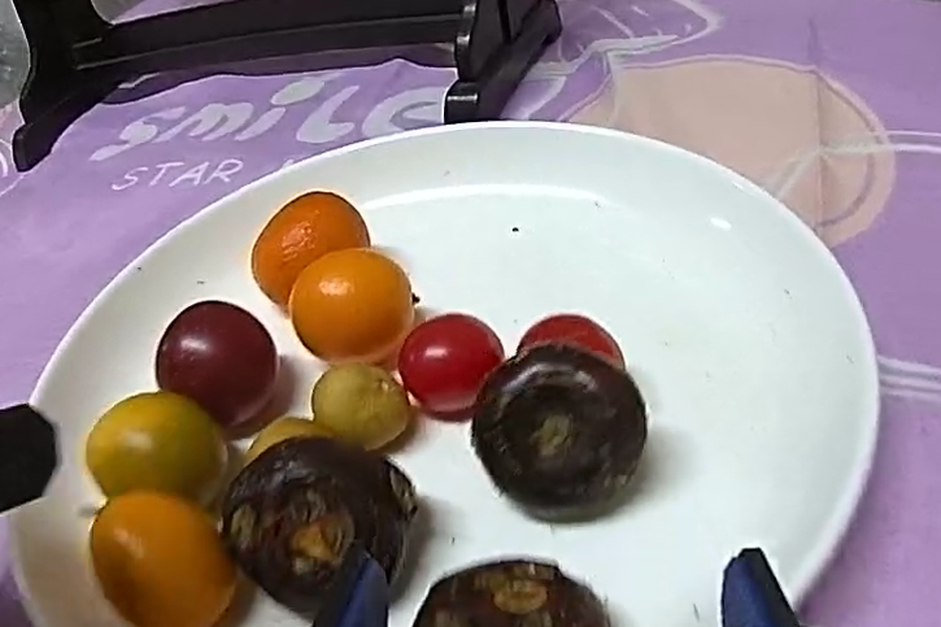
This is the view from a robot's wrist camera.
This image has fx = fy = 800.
### What's the actual width across the dark brown round fruit seen at (560,425)? Answer in centimetres. Digits only.
4.2

### Pick the nearer of the white plate seen at (733,313) and the dark brown round fruit seen at (560,425).
dark brown round fruit

### I want to know how far the tomato seen at (444,360) is from the camera. Answer in centimetres. Digits only.
22.1

